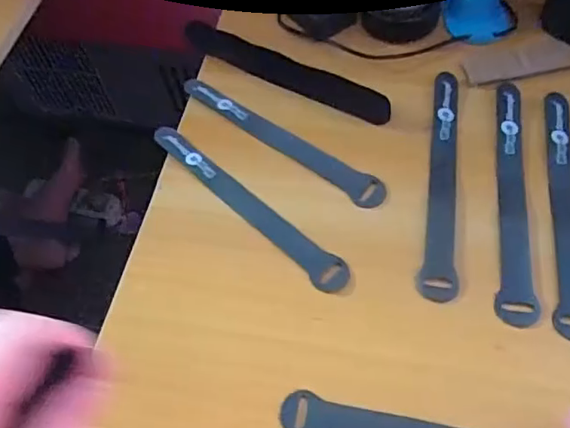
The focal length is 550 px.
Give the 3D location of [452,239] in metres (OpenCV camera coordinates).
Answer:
(0.119, 0.018, 0.390)

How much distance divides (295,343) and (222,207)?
122mm

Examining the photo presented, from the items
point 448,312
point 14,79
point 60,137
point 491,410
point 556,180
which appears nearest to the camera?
point 491,410

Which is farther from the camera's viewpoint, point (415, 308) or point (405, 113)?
point (405, 113)

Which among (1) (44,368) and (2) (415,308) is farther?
(2) (415,308)

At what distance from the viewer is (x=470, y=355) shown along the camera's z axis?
340 millimetres

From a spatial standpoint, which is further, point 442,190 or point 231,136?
point 231,136

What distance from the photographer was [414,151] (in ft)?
1.448

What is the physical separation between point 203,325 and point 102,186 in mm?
754

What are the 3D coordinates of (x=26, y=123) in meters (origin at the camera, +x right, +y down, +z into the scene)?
(-0.422, -0.148, 0.902)

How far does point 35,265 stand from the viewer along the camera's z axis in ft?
3.123

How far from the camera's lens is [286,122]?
1.537 feet

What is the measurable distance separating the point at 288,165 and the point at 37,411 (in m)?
0.291

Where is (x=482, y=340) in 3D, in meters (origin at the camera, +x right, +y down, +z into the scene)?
(0.124, 0.079, 0.345)

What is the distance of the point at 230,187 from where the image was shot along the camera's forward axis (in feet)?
1.418

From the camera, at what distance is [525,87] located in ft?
1.549

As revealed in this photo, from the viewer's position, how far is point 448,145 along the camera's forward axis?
0.441 metres

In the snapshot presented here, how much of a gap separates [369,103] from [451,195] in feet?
0.369

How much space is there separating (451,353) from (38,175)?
0.803 meters

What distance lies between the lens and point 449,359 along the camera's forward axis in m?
0.339

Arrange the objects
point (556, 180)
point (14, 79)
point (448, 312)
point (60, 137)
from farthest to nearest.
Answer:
1. point (60, 137)
2. point (14, 79)
3. point (556, 180)
4. point (448, 312)

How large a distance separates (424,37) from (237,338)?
1.110ft

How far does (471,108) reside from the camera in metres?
0.463
